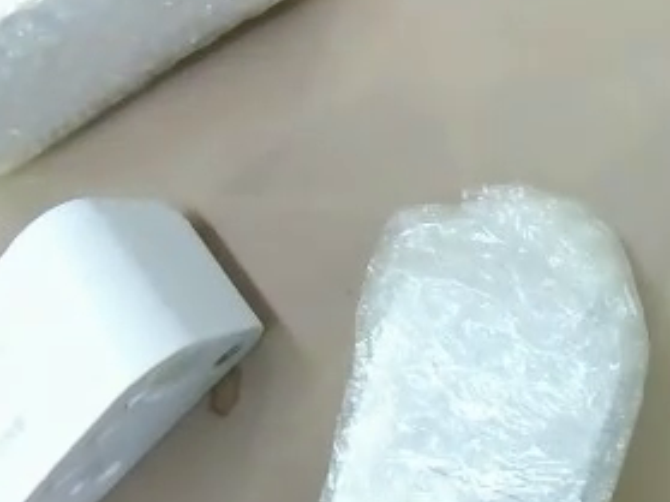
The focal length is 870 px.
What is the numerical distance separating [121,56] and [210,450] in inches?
4.74

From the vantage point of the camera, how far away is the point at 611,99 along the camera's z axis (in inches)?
8.76

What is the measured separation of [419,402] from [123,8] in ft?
0.419

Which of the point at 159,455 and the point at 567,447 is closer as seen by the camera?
the point at 567,447

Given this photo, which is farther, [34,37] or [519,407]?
[34,37]

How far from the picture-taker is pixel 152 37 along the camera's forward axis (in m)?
0.237

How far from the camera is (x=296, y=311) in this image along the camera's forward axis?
25.3 cm

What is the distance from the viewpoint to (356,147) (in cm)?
24.7

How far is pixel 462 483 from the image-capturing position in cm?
15.7

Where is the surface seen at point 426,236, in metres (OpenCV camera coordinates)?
(0.018, -0.003, 0.170)

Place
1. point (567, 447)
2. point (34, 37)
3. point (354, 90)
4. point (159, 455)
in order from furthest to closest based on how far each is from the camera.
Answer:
point (159, 455) > point (354, 90) > point (34, 37) > point (567, 447)

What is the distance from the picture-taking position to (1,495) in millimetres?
205

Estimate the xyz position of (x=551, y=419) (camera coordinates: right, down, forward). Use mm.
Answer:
(39, 30, 151)

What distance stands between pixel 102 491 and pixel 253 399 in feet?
0.196

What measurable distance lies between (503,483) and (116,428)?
10.7cm

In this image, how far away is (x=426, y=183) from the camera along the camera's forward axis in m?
0.240

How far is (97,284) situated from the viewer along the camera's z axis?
0.199 meters

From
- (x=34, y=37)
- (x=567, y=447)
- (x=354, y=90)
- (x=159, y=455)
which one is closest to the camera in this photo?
(x=567, y=447)

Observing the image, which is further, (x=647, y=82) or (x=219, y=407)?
(x=219, y=407)

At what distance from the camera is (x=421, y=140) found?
24.1cm

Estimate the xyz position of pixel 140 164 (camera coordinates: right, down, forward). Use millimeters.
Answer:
(-62, -28, 273)

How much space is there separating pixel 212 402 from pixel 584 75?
0.146 m

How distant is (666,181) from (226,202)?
5.02 inches
